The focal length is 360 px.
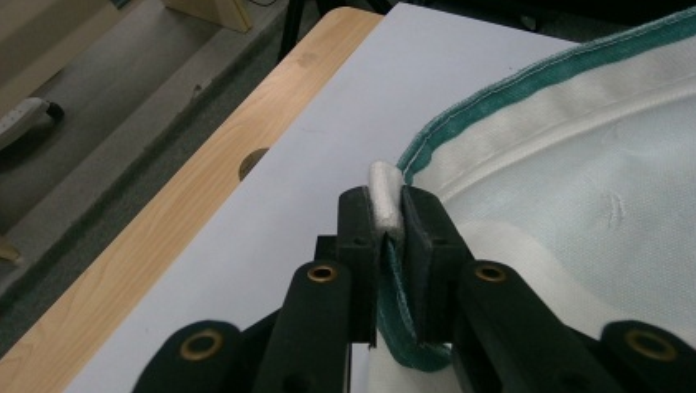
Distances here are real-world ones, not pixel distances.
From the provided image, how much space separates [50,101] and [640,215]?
1990 millimetres

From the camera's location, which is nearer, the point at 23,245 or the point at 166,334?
the point at 166,334

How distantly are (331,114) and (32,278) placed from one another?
129.3cm

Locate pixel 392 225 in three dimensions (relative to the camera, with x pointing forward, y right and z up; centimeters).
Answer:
(9.5, 1.2, -0.8)

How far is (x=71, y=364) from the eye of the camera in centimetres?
30.6

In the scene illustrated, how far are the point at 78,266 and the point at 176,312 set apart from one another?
1.090 m

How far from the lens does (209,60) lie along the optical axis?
1.445m

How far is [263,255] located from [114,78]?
5.305 ft

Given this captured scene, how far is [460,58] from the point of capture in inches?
14.08

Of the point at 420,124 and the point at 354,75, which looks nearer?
the point at 420,124

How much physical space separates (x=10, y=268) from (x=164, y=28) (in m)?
1.124

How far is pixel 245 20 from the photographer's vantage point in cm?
144.8

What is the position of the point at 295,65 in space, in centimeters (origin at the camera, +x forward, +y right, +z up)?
(43.2, -6.4, 15.8)

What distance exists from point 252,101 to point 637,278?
0.383 metres

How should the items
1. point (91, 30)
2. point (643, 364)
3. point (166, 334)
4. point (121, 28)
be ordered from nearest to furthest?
point (643, 364), point (166, 334), point (91, 30), point (121, 28)

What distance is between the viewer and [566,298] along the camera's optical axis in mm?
205

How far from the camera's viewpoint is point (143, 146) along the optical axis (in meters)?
1.286

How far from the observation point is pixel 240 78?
137.4 cm

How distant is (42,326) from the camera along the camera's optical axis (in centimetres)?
33.0

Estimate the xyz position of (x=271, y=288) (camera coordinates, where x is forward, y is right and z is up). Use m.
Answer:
(0.282, -0.060, -0.072)

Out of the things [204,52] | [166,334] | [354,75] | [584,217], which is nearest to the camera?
[584,217]

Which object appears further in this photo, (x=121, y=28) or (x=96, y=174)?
(x=121, y=28)

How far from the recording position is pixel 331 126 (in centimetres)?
34.7
